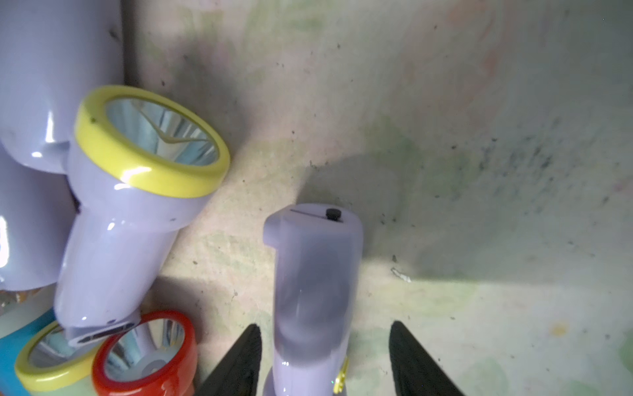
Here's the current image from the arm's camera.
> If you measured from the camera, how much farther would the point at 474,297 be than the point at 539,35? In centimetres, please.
3.5
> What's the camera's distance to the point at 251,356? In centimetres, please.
8.2
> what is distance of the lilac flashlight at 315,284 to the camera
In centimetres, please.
8.0
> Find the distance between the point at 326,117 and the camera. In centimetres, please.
9.8
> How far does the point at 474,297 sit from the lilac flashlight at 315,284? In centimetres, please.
8.9
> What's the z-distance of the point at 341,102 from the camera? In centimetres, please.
9.5
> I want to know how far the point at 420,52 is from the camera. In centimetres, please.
8.6
